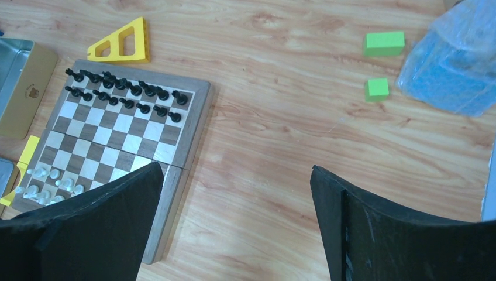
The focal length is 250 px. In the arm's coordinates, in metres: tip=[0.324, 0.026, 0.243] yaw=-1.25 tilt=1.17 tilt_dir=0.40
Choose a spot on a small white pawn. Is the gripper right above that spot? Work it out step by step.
Small white pawn: pixel (38, 172)
Going straight down, the gripper lands at: (271, 194)
Offset right in the image: about -0.389 m
Offset up in the image: about 0.039 m
Image right, in the arm's axes = (cos(yaw), sin(yaw)) = (cos(-1.25), sin(-1.25)) = (0.315, -0.949)
Image up, in the arm's axes = (-sin(yaw), cos(yaw)) = (0.949, 0.315)
Move = offset right * image right + offset up * image up = -0.389 * (0.315, -0.949) + 0.039 * (0.949, 0.315) = (-0.086, 0.381) m
New position = tip + move = (0.324, 0.026) + (-0.086, 0.381) = (0.238, 0.407) m
Length of the move = sqrt((-0.086)^2 + 0.381^2) = 0.391 m
Lined up (within 0.02 m)? 0.391 >= 0.02, so no
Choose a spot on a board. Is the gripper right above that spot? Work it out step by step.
Board: pixel (102, 140)
Going straight down, the gripper lands at: (271, 194)
Offset right in the image: about -0.278 m
Offset up in the image: about 0.091 m
Image right, in the arm's axes = (cos(yaw), sin(yaw)) = (cos(-1.25), sin(-1.25)) = (0.315, -0.949)
Image up, in the arm's axes = (-sin(yaw), cos(yaw)) = (0.949, 0.315)
Move = offset right * image right + offset up * image up = -0.278 * (0.315, -0.949) + 0.091 * (0.949, 0.315) = (-0.001, 0.292) m
New position = tip + move = (0.324, 0.026) + (-0.001, 0.292) = (0.323, 0.318) m
Length of the move = sqrt((-0.001)^2 + 0.292^2) = 0.292 m
Lined up (within 0.02 m)? 0.292 >= 0.02, so no
